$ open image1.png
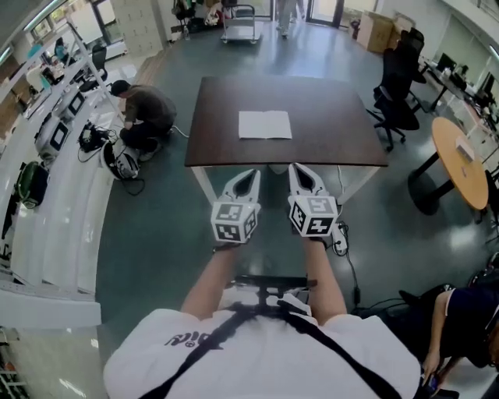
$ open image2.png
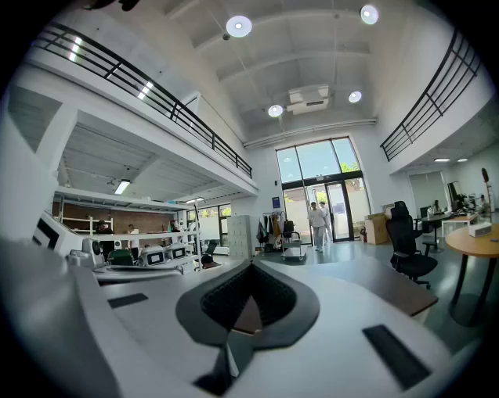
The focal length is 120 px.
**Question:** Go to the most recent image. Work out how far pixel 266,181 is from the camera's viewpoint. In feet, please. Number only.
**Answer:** 16.3

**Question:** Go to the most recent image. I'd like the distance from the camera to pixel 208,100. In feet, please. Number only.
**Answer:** 9.9

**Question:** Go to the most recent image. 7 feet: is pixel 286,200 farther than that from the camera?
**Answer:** yes

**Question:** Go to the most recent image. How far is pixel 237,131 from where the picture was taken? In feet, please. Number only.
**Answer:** 14.8

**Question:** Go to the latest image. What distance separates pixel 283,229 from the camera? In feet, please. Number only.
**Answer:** 13.6

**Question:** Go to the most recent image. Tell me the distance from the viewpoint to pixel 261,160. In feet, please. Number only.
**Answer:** 17.1

